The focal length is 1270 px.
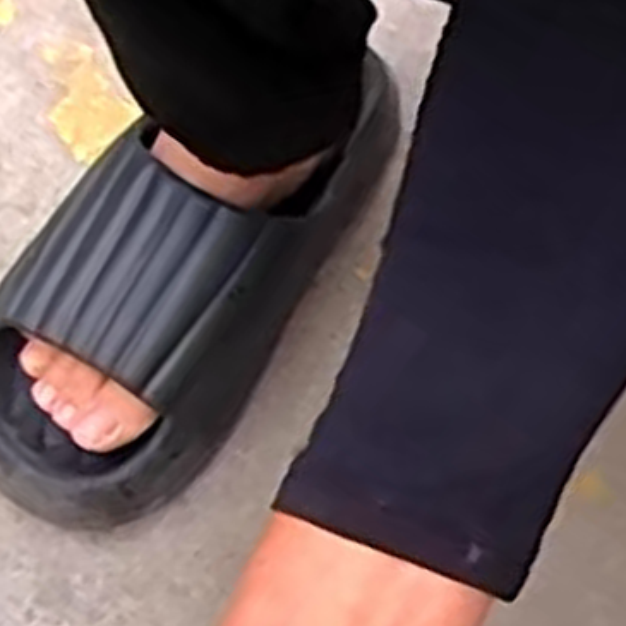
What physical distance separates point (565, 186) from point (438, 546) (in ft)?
0.314

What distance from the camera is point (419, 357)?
0.331 m

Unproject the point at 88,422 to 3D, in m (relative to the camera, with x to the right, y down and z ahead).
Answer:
(-0.099, 0.048, 0.548)

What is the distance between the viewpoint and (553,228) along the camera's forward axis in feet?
1.082

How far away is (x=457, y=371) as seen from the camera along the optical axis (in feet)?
1.067

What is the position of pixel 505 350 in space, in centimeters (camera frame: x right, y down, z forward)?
(4.8, 1.0, 32.5)

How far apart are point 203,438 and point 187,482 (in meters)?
0.024

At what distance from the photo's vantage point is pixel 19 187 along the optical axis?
2.097 ft

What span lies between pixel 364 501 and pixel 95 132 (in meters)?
0.386

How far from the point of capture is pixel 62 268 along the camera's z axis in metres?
0.560

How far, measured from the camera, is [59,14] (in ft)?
2.256

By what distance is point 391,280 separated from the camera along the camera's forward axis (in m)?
0.354

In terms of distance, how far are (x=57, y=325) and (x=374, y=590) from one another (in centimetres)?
27.3

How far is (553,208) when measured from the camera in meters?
0.330

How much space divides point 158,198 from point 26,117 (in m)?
0.144

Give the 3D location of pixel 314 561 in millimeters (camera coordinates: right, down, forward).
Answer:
(0, 63, 320)

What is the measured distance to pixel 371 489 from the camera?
32.0 cm

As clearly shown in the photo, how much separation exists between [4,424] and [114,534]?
0.070 metres
